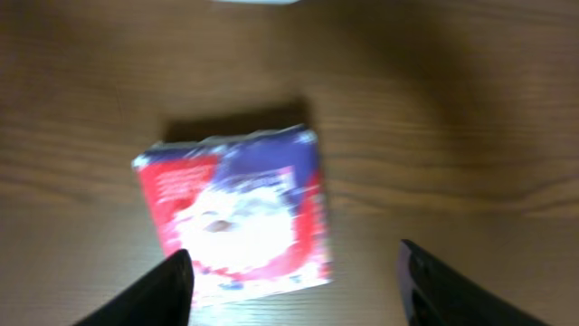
### Could you estimate how far the packet at pixel (233, 195) is from the fingertips of the gripper? No need to be exact.
roughly 115mm

